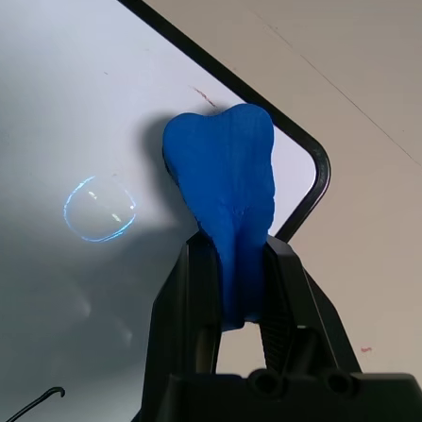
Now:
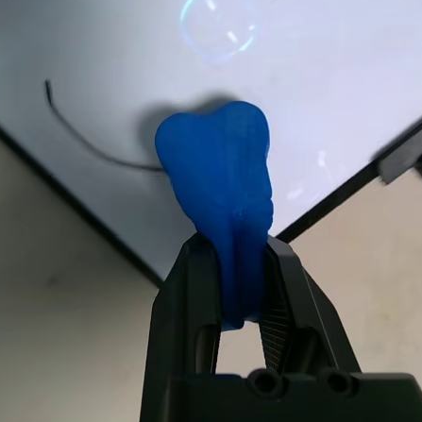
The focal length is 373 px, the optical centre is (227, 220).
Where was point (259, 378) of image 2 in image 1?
on the gripper
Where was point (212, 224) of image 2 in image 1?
moved
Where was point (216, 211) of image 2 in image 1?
moved
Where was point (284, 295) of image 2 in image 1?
on the gripper
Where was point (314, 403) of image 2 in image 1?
on the gripper
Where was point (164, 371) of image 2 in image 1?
on the gripper
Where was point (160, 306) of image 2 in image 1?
on the gripper
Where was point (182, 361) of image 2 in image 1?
on the gripper
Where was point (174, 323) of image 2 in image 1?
on the gripper
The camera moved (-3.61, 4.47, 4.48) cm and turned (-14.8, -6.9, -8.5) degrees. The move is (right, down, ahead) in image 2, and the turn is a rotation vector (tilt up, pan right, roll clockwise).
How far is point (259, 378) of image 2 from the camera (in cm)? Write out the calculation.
Match in image 1: it moves with the camera, so can't triangulate
Depth ≈ 6.4 cm
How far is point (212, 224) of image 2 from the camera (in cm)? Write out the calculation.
Match in image 1: it moved, so can't triangulate
Depth ≈ 10.8 cm
